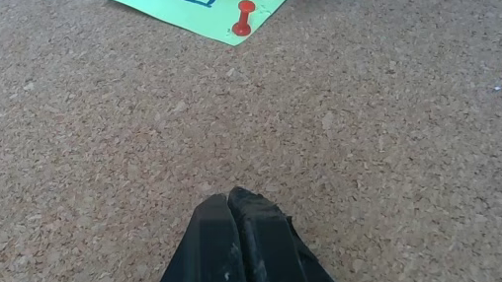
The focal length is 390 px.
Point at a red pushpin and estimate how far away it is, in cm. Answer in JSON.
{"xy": [241, 28], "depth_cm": 15.9}
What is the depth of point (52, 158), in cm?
12.4
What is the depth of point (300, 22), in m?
0.161
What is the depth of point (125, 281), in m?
0.097
